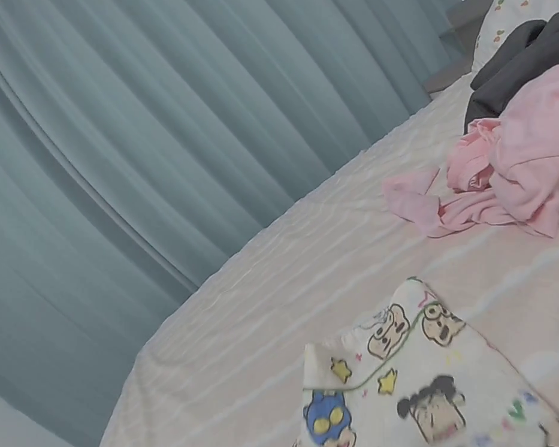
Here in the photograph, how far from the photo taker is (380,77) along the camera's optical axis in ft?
3.993

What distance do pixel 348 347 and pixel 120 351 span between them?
5.354ft

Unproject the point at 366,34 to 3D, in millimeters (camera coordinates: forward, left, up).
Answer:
(1200, -297, 792)

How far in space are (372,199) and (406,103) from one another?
942mm

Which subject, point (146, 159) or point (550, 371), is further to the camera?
point (146, 159)

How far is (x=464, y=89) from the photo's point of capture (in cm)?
72.7

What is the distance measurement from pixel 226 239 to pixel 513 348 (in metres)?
1.293

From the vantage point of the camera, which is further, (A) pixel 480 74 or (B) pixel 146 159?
(B) pixel 146 159

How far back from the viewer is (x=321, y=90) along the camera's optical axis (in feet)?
4.021

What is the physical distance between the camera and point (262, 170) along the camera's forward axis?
130.9 centimetres

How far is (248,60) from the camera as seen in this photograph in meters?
1.207

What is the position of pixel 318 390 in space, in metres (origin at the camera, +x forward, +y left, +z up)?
(0.216, -0.024, -0.127)

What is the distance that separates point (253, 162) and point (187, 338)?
74.2cm

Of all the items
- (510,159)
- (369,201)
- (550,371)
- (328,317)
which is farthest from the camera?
(369,201)

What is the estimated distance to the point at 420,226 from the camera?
331 millimetres

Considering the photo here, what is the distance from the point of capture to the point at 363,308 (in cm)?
31.1

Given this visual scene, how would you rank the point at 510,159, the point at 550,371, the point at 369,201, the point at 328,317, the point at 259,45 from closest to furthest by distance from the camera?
the point at 550,371
the point at 510,159
the point at 328,317
the point at 369,201
the point at 259,45

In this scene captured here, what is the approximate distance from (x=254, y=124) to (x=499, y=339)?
4.027 ft

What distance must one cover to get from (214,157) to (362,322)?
3.677 feet

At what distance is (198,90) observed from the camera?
1.234m

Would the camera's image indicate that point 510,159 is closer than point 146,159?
Yes

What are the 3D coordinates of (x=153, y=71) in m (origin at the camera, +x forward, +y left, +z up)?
(1.213, 0.507, 0.588)

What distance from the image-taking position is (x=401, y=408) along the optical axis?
0.576 ft
